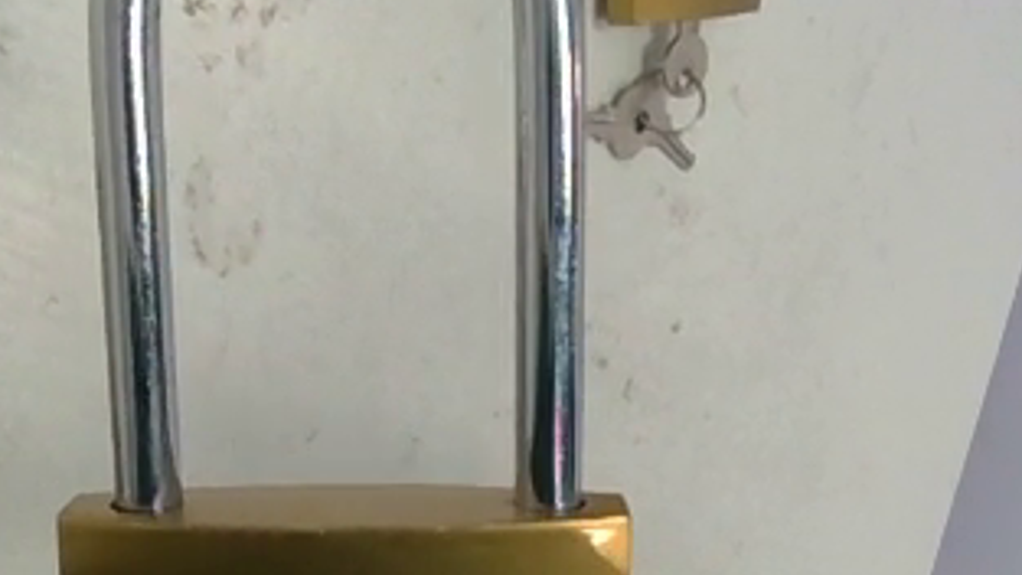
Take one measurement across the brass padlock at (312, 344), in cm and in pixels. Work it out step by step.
True span ≈ 4.5 cm
Edges: (109, 344), (582, 344)
Span in the image = 582 − 109 = 473 px
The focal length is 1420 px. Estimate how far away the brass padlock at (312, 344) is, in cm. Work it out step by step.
Depth = focal length × true span ÷ span in the image = 1420 × 4.5 ÷ 473 = 13.5 cm
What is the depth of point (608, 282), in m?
0.41
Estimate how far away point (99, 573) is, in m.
0.13
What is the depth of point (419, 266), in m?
0.34
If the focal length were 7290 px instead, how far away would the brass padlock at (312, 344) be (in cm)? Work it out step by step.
Depth = focal length × true span ÷ span in the image = 7290 × 4.5 ÷ 473 = 69.4 cm
